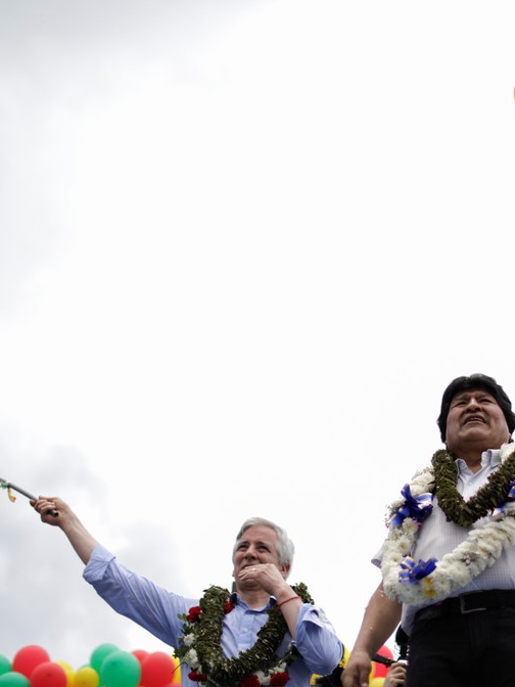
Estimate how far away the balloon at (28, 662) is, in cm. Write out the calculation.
Edges: (13, 671), (43, 648)
Real span ≈ 27.5 cm
Span in pixels = √((43 - 13)² + (671 - 648)²) = 38 px
Focal length ≈ 1060 px
Depth = focal length · real span / span in pixels = 1060 · 27.5 / 38 = 767.1 cm
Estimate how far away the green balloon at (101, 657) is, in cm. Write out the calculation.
Edges: (112, 643), (90, 667)
Real span ≈ 23.8 cm
Span in pixels = √((112 - 90)² + (667 - 643)²) = 33 px
Depth = focal length · real span / span in pixels = 1060 · 23.8 / 33 = 764.5 cm
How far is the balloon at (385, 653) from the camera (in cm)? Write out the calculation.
Edges: (386, 645), (377, 677)
Real span ≈ 25.1 cm
Span in pixels = √((386 - 377)² + (677 - 645)²) = 33 px
Depth = focal length · real span / span in pixels = 1060 · 25.1 / 33 = 806.2 cm
